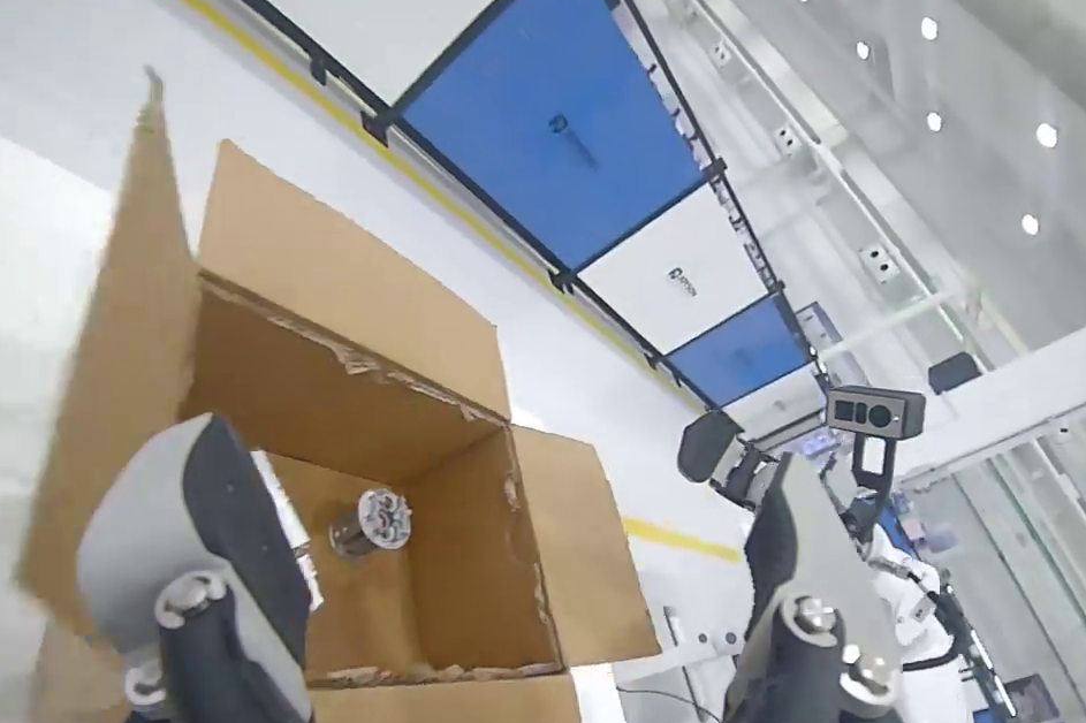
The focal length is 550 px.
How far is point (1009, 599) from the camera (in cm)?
518.0
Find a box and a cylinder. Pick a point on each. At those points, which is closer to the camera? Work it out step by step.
Box: at (341, 363), depth ≈ 40.8 cm
Cylinder: at (377, 523), depth ≈ 48.2 cm
Compare the depths: 40.8 < 48.2
Closer to the camera: box
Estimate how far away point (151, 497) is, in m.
0.085
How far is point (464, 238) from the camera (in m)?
2.738
